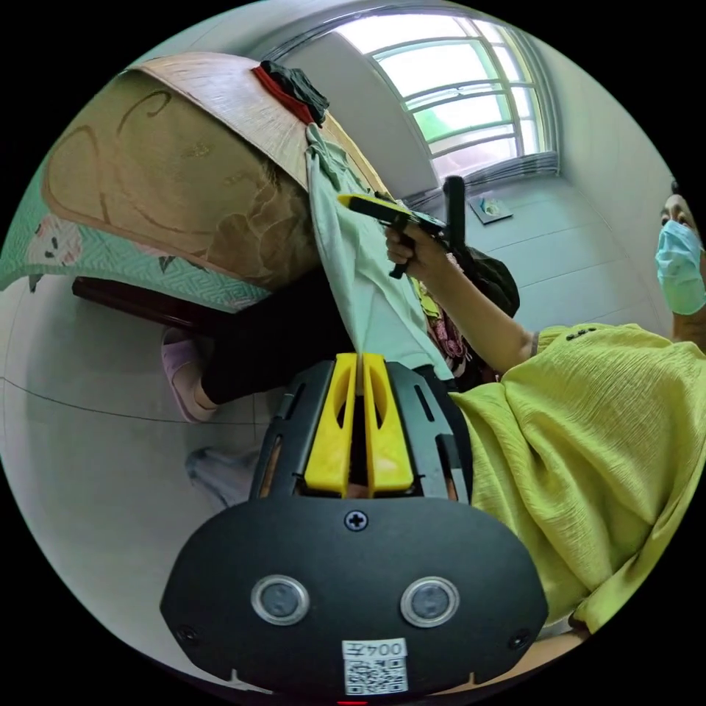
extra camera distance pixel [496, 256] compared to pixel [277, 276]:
1460 mm
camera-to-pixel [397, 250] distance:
299 mm
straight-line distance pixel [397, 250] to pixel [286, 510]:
343 mm
